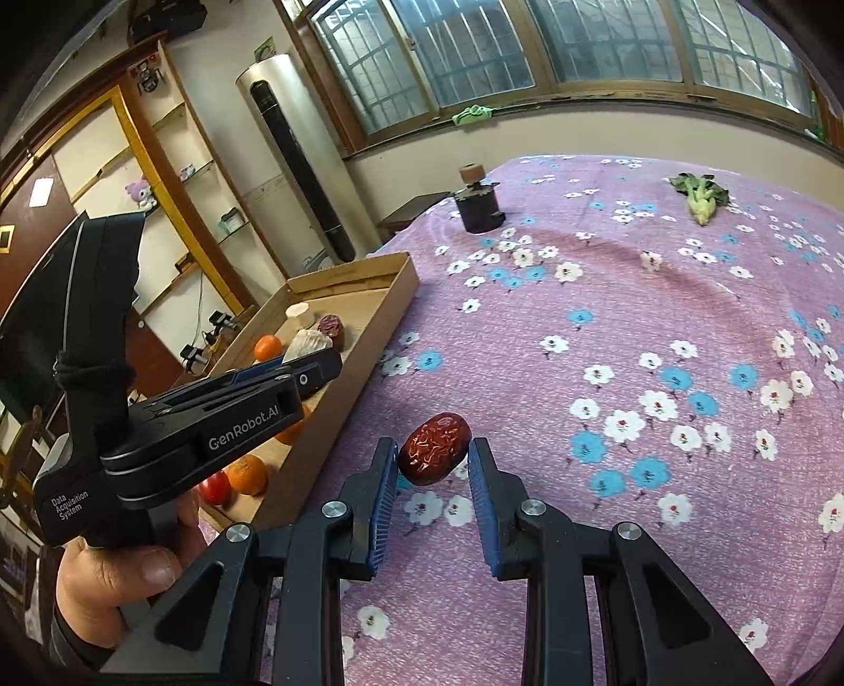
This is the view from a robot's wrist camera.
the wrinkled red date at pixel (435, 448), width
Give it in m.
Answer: About 0.021 m.
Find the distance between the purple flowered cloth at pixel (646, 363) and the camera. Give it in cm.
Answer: I'd say 18.9 cm.
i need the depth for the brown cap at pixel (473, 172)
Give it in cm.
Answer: Roughly 37.2 cm.
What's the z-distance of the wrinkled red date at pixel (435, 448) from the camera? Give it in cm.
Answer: Estimated at 11.7 cm.
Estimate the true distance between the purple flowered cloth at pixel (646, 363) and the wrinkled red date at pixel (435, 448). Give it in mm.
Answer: approx 167 mm
